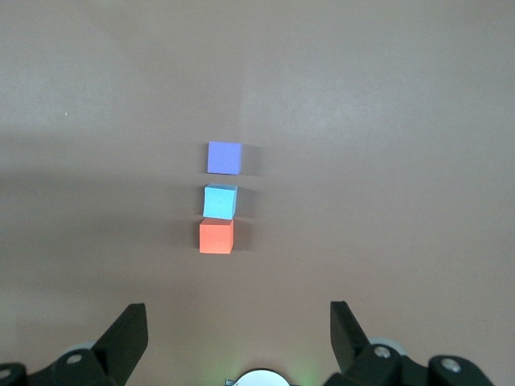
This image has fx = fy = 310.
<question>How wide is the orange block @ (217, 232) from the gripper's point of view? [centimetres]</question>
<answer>6.8 centimetres</answer>
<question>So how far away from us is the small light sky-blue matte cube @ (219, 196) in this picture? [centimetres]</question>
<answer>62.2 centimetres</answer>
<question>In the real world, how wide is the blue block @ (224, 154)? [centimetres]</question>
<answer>6.4 centimetres</answer>
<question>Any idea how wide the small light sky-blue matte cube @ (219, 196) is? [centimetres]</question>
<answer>6.3 centimetres</answer>
